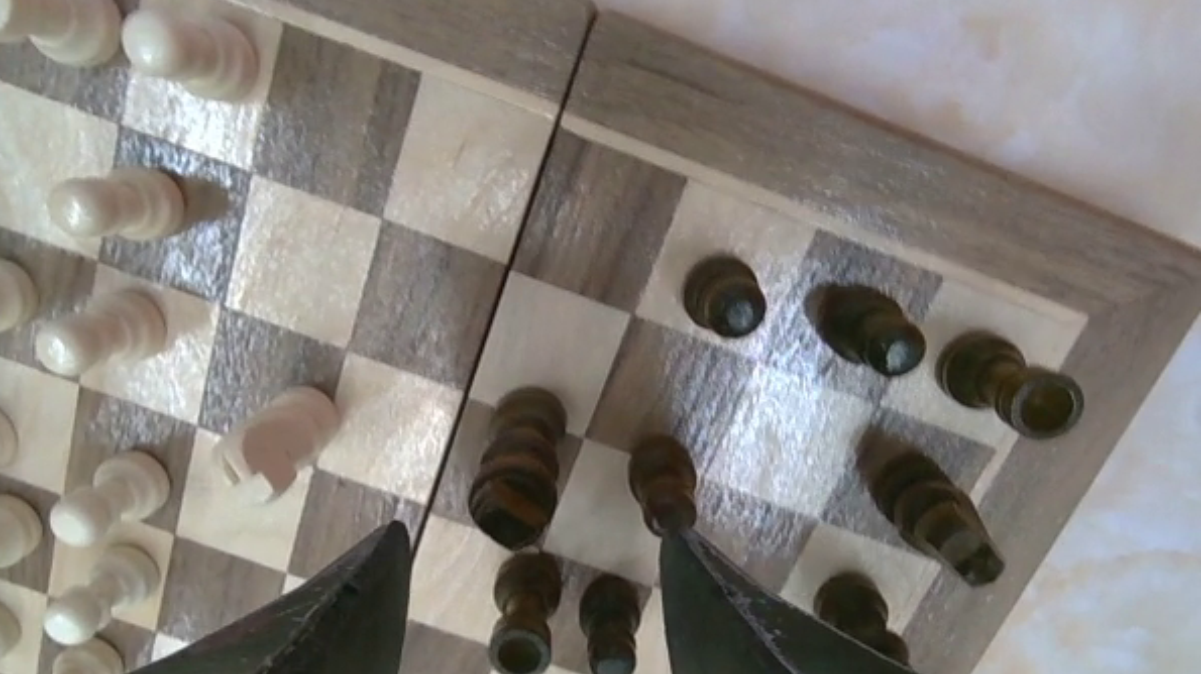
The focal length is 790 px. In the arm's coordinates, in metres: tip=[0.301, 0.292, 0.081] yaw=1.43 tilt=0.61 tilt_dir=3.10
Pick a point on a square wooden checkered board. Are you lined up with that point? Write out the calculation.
Square wooden checkered board: pixel (426, 235)
Spot straight below the gripper: (548, 479)
Offset right in the image ≈ -0.026 m
Offset up in the image ≈ 0.056 m
Image right, in the arm's axes = (cos(yaw), sin(yaw)) = (cos(1.43), sin(1.43)) = (0.140, 0.990)
Image up, in the arm's axes = (-sin(yaw), cos(yaw)) = (-0.990, 0.140)
Move = offset right · image right + offset up · image up = -0.026 · (0.140, 0.990) + 0.056 · (-0.990, 0.140) = (-0.059, -0.018) m
Target = tip + move = (0.301, 0.292) + (-0.059, -0.018) = (0.242, 0.274) m
Length of the move = √((-0.059)² + (-0.018)²) = 0.062 m
Lined up (within 0.02 m)? 0.062 ≥ 0.02, so no
